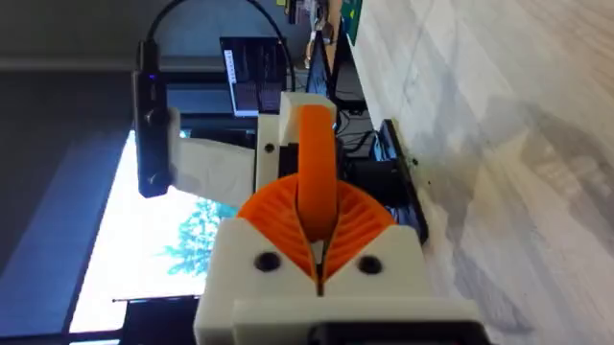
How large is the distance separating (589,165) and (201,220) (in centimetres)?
285.9

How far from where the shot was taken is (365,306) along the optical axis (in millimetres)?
88

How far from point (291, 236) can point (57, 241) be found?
2918 mm

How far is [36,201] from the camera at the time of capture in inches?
101.23

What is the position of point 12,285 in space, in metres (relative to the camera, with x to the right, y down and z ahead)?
(-1.872, 0.740, 2.199)

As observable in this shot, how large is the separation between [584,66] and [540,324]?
169mm

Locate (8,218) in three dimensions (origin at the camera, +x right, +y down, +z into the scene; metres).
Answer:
(-2.123, 0.361, 2.454)

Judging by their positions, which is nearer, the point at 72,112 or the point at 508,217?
the point at 508,217

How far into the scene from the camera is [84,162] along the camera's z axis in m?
2.848

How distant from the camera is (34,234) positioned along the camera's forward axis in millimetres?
2419

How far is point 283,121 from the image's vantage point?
0.909 feet

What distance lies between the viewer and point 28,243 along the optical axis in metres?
2.369

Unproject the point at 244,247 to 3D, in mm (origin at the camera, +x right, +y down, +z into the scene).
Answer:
(-23, 27, 118)

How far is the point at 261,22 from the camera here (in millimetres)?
3366

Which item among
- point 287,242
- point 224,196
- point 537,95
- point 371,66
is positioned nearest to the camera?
point 287,242

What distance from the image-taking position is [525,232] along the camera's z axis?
25.2cm

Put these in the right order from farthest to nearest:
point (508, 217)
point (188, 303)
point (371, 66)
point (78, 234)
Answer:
point (78, 234) → point (188, 303) → point (371, 66) → point (508, 217)

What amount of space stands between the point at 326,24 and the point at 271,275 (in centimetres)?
161.0

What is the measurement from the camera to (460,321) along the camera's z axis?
8.5 centimetres

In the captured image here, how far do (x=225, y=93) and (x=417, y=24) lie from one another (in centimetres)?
351.7

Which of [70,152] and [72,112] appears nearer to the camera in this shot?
[70,152]

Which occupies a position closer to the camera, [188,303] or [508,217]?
[508,217]

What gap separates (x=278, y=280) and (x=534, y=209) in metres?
0.213
